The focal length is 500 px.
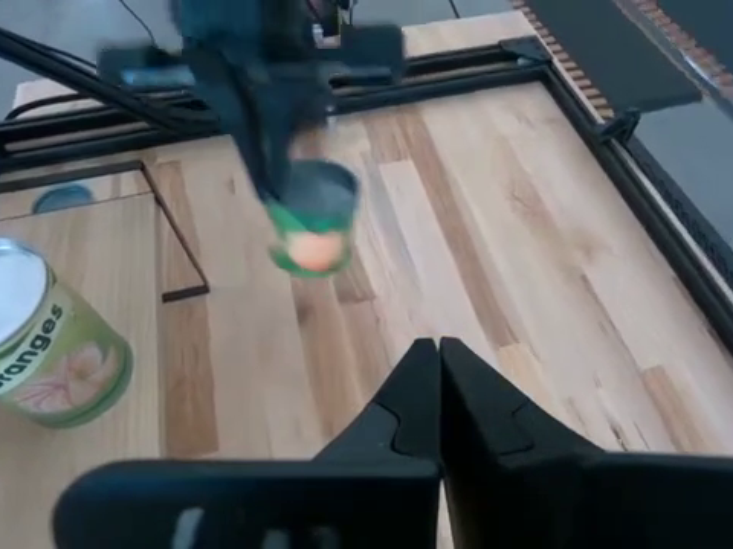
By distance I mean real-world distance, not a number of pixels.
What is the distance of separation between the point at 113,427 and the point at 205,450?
15.0 cm

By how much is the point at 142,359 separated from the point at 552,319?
37.8cm

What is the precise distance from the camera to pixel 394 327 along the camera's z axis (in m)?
0.500

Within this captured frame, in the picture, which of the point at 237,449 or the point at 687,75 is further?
the point at 687,75

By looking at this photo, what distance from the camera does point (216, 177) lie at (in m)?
0.621

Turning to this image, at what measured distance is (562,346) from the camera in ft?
1.581

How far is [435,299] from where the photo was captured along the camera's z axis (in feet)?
1.693

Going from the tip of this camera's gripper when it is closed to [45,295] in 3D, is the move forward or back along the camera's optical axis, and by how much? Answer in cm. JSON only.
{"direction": "forward", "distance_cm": 13.0}

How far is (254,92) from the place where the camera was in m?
0.311

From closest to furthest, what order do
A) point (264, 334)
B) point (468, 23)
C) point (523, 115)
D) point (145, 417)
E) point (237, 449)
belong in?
point (145, 417), point (237, 449), point (264, 334), point (523, 115), point (468, 23)

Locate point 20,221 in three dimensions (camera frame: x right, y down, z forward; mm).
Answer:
(-269, -41, 391)

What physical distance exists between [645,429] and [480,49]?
568 mm

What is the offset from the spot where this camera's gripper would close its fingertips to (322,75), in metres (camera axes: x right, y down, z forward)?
(-0.041, -0.143, 0.200)

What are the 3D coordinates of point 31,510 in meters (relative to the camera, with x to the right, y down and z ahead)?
(-0.185, 0.130, 0.275)

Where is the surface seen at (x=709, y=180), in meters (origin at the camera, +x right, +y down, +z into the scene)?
(1.301, -0.356, 1.831)

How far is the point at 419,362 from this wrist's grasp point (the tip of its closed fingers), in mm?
19

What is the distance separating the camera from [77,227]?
0.385m

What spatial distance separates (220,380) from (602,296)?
1.299 ft

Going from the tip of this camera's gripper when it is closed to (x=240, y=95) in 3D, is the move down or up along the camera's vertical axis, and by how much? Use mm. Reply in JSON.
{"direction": "up", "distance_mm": 129}

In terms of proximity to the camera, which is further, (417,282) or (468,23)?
(468,23)

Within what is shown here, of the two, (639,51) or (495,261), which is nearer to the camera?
(495,261)

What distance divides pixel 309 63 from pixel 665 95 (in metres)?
2.346

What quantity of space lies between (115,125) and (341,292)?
39.6cm

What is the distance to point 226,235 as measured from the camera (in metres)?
0.569

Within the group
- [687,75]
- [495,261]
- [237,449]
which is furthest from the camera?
[687,75]

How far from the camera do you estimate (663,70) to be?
2214mm

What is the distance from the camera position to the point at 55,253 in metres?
0.372
